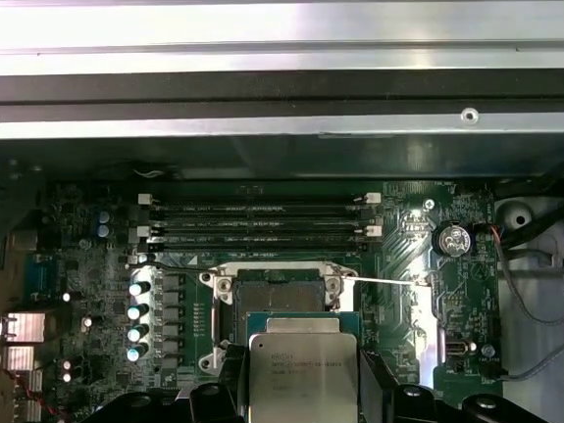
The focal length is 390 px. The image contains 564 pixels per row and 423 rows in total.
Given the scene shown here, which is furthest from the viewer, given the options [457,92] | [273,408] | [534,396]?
[534,396]

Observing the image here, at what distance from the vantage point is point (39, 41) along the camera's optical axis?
290 millimetres

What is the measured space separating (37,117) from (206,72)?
0.051 m

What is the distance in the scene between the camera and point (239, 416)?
0.308 ft

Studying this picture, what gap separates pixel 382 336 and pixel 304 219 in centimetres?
9.0

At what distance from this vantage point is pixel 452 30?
28.5 centimetres

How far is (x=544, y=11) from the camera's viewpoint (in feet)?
0.933

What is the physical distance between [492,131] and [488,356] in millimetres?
195

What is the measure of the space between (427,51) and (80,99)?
256mm

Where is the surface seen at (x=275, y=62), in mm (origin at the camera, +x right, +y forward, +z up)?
(-5, 285, 111)

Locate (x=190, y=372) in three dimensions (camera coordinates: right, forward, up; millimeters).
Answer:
(-59, 250, -104)

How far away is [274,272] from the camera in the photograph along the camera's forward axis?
25.2 centimetres

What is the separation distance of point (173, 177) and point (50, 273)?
10.3cm

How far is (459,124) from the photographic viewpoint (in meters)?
0.108

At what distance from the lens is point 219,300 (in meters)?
0.250

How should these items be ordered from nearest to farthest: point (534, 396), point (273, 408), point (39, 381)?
point (273, 408) → point (39, 381) → point (534, 396)

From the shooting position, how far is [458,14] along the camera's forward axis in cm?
28.6

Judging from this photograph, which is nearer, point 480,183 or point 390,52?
point 480,183

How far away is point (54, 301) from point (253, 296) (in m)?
0.129

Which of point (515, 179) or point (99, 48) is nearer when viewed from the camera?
point (515, 179)

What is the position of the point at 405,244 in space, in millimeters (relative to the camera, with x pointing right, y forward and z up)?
(81, 254, -21)

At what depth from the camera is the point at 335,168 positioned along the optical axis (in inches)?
9.19

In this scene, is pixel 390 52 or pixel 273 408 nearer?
pixel 273 408
